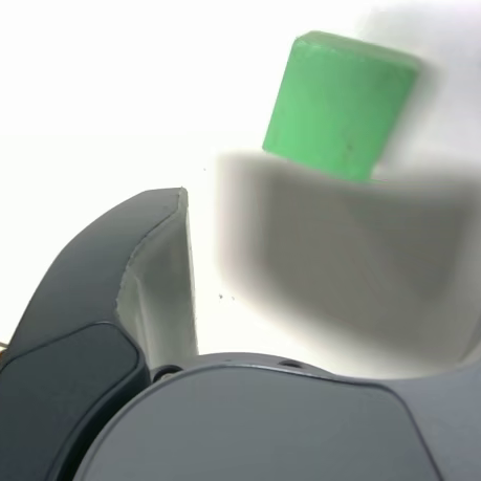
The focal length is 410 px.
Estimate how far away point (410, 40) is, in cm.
15.0
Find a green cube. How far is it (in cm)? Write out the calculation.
Location: (346, 87)
Edge pixels: (281, 85), (395, 123)
Apparent size = sqrt((395 - 281)**2 + (123 - 85)**2) = 120 px
Physical size ~ 4.0 cm
Distance from the camera = focal length * physical size / apparent size = 410 * 4.0 / 120 = 13.7 cm
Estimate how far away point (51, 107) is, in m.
0.233
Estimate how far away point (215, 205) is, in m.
0.219
